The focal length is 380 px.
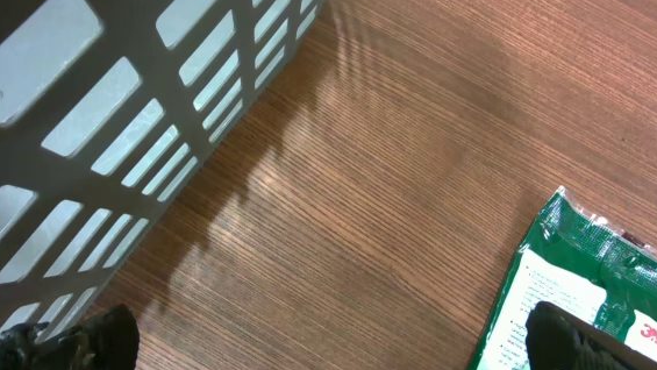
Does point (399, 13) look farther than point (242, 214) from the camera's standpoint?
Yes

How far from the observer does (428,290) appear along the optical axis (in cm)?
22.5

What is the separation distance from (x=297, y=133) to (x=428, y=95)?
93 mm

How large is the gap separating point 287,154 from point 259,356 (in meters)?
0.119

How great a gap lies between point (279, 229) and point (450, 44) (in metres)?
0.175

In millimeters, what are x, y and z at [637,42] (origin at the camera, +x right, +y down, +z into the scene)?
(233, -107, 279)

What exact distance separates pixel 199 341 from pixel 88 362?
0.473 feet

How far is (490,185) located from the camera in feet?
0.797

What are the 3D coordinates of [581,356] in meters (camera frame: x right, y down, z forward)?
(0.049, 0.033, 0.071)

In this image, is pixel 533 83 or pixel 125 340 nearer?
pixel 125 340

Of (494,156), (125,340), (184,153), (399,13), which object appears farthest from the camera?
(399,13)

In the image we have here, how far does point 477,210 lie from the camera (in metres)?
0.239

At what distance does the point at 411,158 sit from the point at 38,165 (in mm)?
196

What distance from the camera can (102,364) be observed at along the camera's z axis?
0.080 meters

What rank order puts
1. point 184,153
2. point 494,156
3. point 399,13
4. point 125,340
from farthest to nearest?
point 399,13, point 494,156, point 184,153, point 125,340

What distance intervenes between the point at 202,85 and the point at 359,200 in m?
0.125

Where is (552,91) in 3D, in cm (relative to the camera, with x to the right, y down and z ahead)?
(15.9, -6.6, 26.3)

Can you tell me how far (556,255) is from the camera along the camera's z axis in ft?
0.747

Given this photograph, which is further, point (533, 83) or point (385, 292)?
point (533, 83)

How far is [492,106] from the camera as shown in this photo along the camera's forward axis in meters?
0.257

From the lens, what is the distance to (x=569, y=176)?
9.80 inches

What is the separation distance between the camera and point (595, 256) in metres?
0.228

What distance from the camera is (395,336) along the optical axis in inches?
8.55
